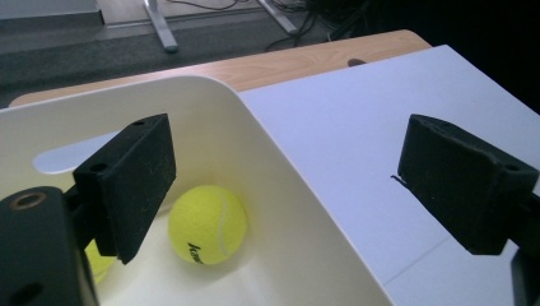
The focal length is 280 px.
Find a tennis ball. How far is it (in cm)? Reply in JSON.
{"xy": [208, 225], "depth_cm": 22.4}
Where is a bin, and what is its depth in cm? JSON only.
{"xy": [306, 242], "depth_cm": 17.8}
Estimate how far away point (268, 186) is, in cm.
19.6
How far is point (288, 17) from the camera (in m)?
1.941
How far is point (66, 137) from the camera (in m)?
0.181
